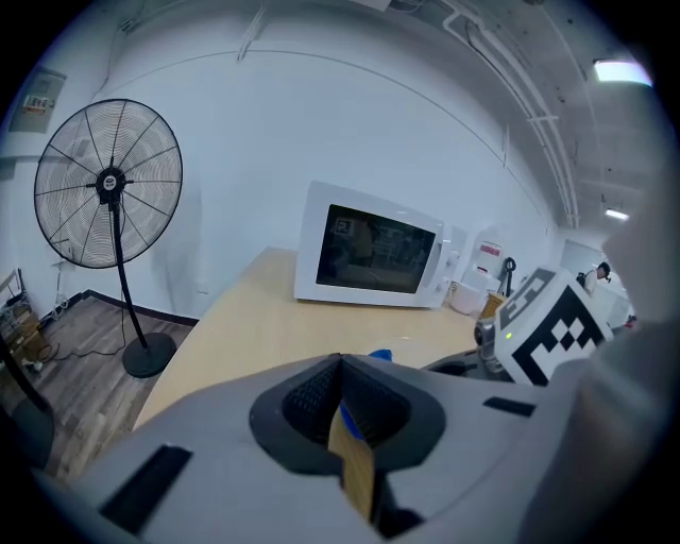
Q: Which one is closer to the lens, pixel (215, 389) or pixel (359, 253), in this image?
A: pixel (215, 389)
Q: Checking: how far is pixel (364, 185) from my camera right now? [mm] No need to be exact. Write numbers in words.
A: nine hundred forty-five millimetres
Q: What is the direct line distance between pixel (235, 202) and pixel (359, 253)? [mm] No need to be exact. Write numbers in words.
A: nine hundred ten millimetres
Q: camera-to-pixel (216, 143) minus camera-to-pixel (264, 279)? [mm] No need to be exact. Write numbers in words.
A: two hundred thirty-three millimetres
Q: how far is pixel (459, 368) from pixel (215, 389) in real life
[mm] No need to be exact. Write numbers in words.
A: one hundred ninety-four millimetres
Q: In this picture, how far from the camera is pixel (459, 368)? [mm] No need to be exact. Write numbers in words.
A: one hundred twenty-three millimetres
